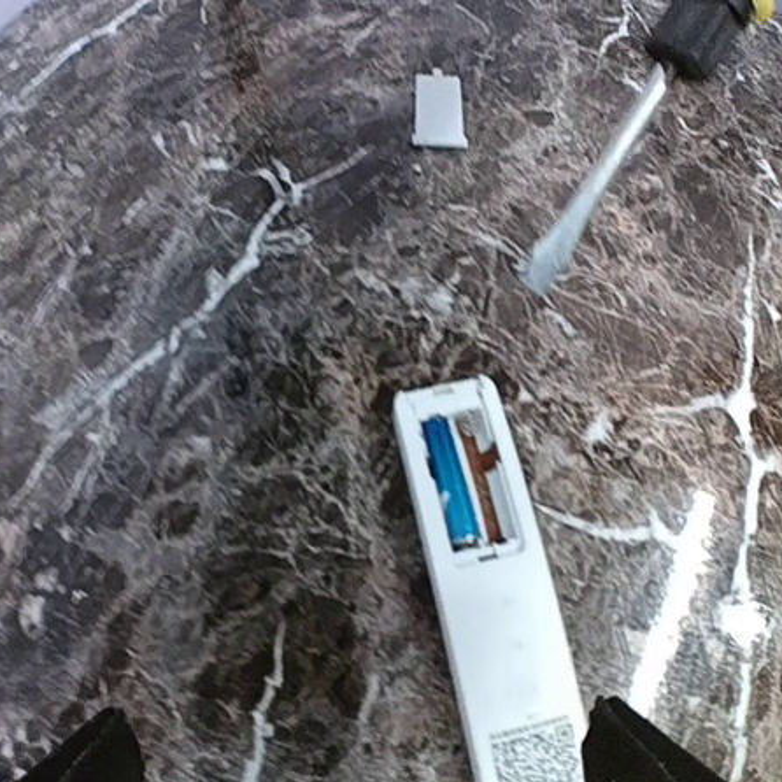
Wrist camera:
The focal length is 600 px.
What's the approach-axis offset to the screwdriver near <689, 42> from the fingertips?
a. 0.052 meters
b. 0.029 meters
b
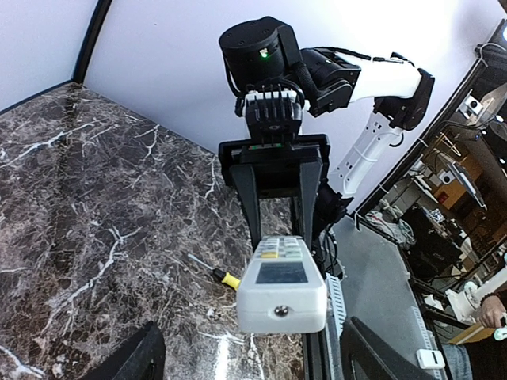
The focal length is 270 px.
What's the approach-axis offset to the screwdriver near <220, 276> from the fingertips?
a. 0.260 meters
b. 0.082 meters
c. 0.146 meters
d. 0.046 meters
a
